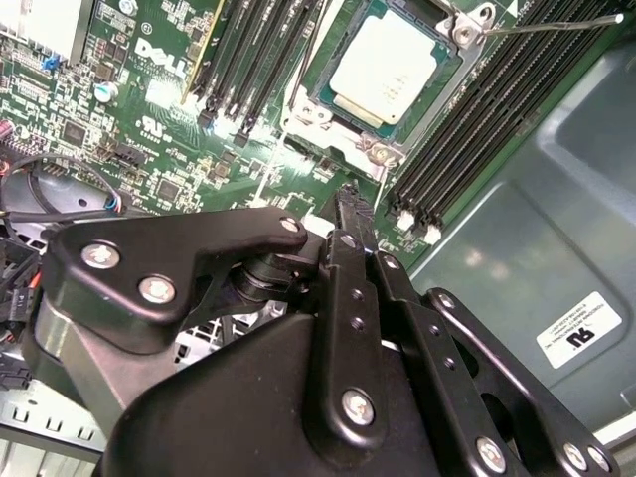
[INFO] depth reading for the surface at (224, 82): 19.9 cm.
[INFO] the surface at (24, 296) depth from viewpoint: 17.6 cm.
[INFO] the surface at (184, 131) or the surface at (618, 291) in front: The surface at (618, 291).
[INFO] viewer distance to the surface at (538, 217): 18.9 cm.
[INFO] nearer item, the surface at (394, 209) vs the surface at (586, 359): The surface at (586, 359).
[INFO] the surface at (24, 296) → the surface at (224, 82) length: 13.7 cm.
